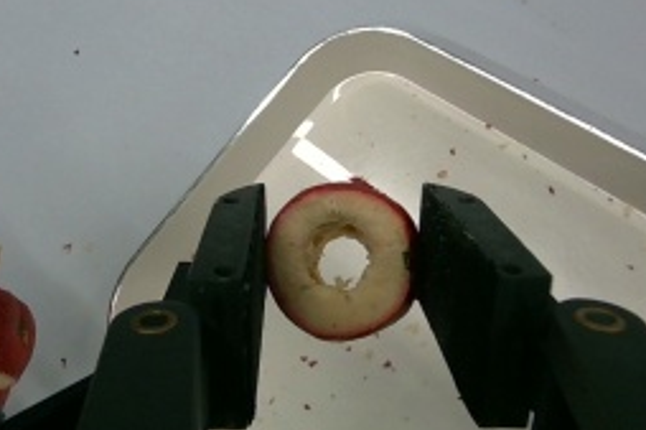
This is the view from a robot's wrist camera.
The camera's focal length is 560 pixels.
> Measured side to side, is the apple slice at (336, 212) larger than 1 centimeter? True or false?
true
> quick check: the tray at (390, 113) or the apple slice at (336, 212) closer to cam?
the apple slice
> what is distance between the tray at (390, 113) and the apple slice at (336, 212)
about 12.2 centimeters
